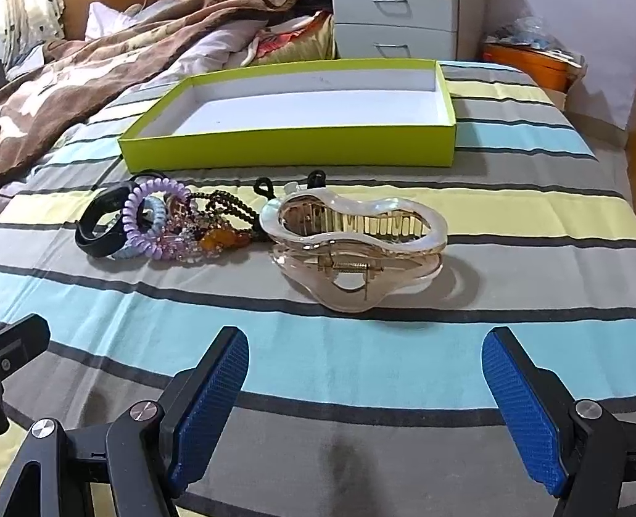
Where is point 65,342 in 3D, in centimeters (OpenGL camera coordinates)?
(-15.3, -5.2, -18.8)

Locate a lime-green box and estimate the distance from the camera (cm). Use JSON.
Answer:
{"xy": [292, 145], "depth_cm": 26.5}

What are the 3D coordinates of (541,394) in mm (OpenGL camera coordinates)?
(52, -34, -75)

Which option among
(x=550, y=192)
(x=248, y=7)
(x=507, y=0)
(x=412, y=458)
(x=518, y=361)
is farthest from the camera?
(x=507, y=0)

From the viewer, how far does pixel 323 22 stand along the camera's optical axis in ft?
3.417

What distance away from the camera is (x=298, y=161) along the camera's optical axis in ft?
0.905

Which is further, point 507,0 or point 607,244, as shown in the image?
point 507,0

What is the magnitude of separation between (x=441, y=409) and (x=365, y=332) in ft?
0.168

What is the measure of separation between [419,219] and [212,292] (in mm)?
117

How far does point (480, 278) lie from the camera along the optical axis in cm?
18.4

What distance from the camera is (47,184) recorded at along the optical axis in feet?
1.099

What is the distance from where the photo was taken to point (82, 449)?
6.8cm

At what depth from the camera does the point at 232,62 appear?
0.875m

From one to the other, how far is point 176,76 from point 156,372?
2.364ft

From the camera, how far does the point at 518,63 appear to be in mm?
980

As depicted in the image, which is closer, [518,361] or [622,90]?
[518,361]

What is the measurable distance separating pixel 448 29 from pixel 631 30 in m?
0.753

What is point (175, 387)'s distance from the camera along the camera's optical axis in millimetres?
88
